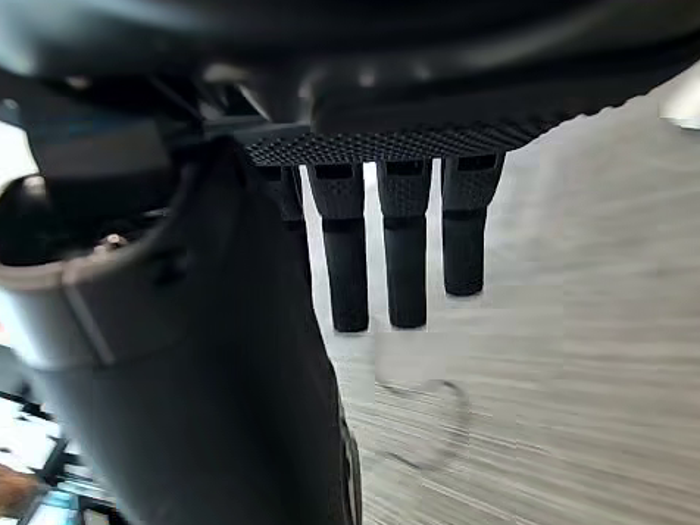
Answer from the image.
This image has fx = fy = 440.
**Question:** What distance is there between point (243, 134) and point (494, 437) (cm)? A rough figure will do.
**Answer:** The distance of point (243, 134) from point (494, 437) is about 79 centimeters.

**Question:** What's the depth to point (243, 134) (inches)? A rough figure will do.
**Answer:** From the viewpoint of this photo, point (243, 134) is 3 inches away.

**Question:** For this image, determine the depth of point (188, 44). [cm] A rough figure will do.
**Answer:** The z-distance from the camera to point (188, 44) is 5 centimeters.

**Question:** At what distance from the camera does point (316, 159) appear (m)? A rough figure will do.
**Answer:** Seen from the camera, point (316, 159) lies at a depth of 0.10 meters.

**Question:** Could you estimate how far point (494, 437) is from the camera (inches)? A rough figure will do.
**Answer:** Measured from the camera, point (494, 437) is 29 inches away.

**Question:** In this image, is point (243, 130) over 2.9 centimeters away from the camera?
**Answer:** yep

